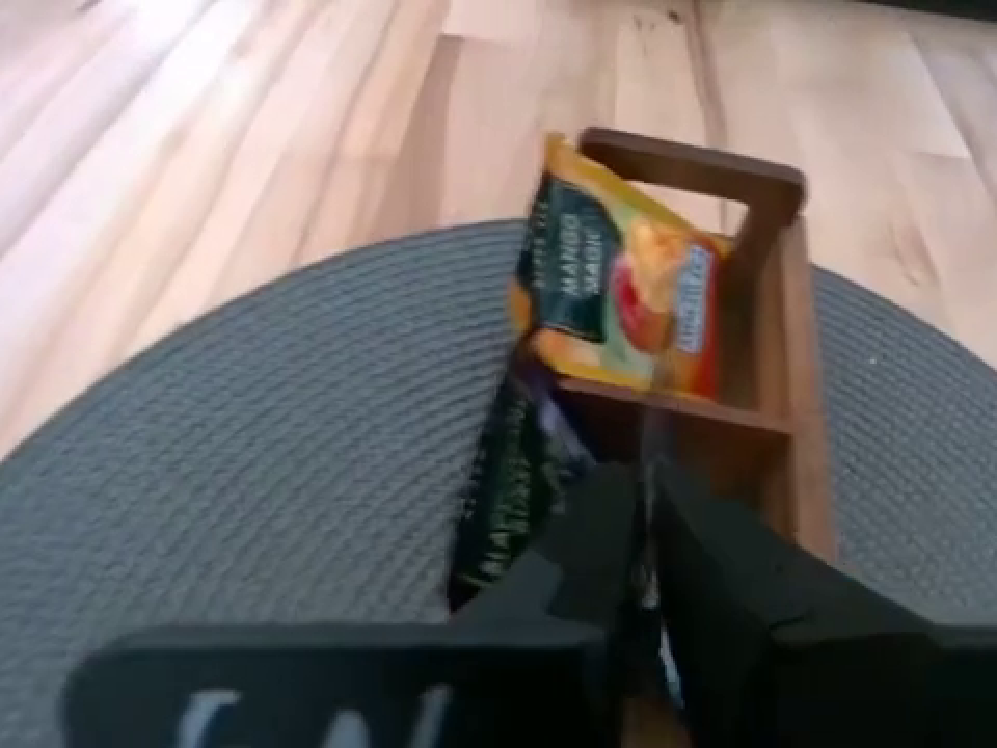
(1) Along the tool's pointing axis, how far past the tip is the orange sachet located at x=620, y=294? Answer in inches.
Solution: 3.1 inches
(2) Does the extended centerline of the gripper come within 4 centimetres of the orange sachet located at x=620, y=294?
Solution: yes
